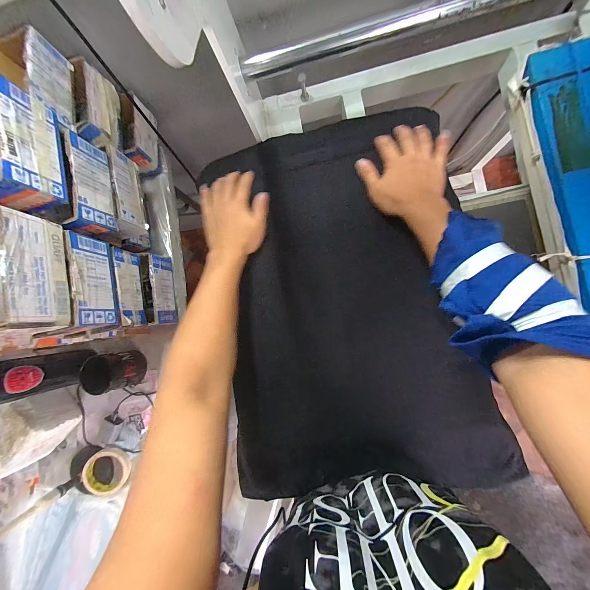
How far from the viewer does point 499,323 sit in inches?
9.30

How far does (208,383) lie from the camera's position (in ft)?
0.996

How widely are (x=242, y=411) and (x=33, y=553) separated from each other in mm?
717

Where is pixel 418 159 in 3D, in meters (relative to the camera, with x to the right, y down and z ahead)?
(0.185, -0.203, 0.384)

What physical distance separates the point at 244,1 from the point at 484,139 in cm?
95.0

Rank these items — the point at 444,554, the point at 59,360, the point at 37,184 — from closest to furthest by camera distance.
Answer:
the point at 444,554 → the point at 37,184 → the point at 59,360

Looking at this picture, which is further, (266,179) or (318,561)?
(266,179)

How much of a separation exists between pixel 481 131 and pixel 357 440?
1176 millimetres

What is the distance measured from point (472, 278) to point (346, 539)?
0.935 ft

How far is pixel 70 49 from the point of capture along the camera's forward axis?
1.611ft

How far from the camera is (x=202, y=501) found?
215 mm

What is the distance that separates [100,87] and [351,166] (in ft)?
1.779

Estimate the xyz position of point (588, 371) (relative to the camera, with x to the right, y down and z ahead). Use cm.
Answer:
(21.6, 5.6, 18.8)

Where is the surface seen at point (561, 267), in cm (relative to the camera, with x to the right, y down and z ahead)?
(37.7, -3.9, 36.2)

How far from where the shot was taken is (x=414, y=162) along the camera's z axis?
38.2cm

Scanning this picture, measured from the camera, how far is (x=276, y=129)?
0.583 metres

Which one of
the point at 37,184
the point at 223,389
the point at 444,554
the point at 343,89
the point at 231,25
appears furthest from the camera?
the point at 343,89

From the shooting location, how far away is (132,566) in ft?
0.568

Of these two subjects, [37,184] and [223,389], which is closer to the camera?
[223,389]

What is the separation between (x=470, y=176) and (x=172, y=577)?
1386 mm

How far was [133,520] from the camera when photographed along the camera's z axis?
0.655ft

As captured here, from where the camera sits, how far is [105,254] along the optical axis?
450mm

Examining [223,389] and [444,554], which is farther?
[223,389]
